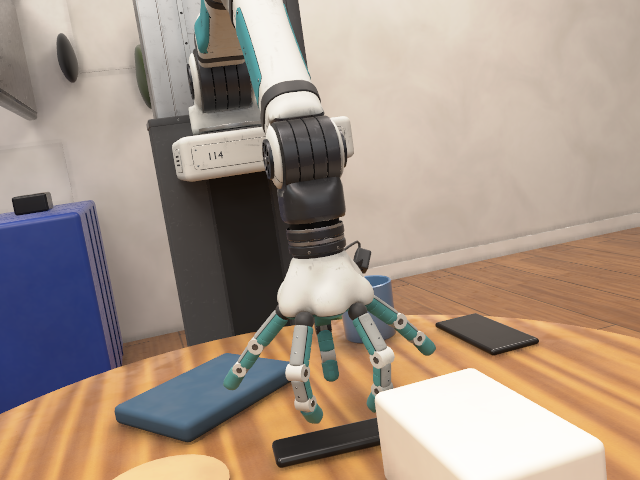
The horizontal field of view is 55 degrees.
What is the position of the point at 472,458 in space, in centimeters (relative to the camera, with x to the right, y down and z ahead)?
(10.8, 15.5, 43.5)

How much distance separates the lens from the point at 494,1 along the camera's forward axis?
3.565 m

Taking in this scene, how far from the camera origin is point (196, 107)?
117.6 centimetres

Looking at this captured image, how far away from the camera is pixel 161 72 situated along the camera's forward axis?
4.108 feet

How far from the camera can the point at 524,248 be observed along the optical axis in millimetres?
3773

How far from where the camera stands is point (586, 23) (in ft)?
12.356

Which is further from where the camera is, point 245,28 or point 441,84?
point 441,84

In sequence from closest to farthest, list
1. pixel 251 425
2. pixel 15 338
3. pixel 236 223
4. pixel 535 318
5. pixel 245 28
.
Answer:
pixel 245 28 → pixel 251 425 → pixel 236 223 → pixel 15 338 → pixel 535 318

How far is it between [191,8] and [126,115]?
1782mm

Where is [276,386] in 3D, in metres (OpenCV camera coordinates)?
(-0.060, 0.201, 0.838)

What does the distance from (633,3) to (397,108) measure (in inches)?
69.06

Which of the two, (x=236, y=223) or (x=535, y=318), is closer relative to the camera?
(x=236, y=223)

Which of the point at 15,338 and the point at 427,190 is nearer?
the point at 15,338

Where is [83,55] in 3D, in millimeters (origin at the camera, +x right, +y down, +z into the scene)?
(-1090, -850, 2821)

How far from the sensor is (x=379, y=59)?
11.131ft

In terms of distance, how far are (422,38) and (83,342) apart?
2.470 metres

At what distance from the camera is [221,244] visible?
4.331 feet

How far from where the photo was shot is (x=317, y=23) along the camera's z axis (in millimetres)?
3268

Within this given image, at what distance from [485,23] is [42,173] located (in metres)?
2.547

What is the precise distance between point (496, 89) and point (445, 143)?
18.13 inches

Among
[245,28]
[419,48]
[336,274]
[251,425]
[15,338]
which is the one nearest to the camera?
[336,274]

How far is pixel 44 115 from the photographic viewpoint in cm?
280.5

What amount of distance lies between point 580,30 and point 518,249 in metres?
1.397
